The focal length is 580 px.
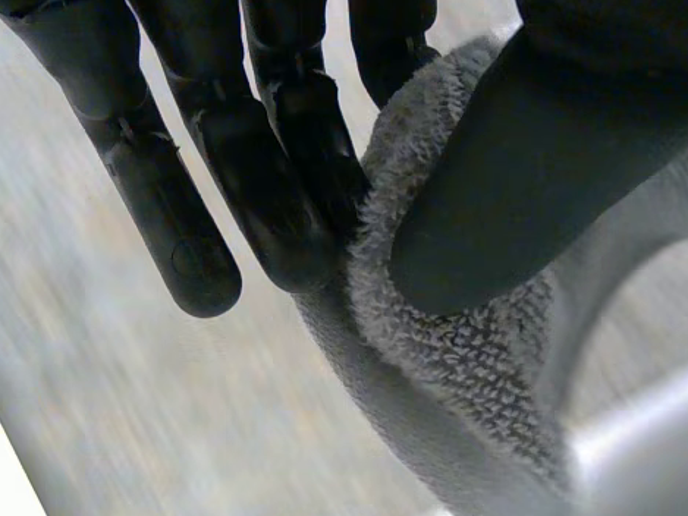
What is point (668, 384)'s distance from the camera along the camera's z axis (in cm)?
59.3

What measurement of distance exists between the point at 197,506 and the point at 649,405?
0.472 meters

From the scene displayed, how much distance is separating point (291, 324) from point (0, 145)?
1.110ft

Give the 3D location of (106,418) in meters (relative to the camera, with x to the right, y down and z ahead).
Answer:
(-0.233, 0.158, 0.563)

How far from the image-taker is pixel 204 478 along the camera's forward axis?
0.561 metres

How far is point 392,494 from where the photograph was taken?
1.862 ft

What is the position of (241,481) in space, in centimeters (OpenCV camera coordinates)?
(-10.2, 22.3, 56.2)

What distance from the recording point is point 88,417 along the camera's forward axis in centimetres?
56.3

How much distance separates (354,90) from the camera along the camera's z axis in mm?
616

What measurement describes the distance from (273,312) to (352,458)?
0.550ft

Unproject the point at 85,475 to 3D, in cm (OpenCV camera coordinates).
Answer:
(-25.2, 21.3, 55.6)

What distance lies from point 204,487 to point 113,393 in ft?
0.423

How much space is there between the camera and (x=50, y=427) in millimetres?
560

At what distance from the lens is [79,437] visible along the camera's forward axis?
0.560 m

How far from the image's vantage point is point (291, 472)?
0.566 meters

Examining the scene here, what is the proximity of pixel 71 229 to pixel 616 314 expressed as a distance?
57.0 cm

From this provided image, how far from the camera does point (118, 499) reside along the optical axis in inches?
21.84

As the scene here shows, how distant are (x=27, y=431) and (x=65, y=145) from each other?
0.285 m
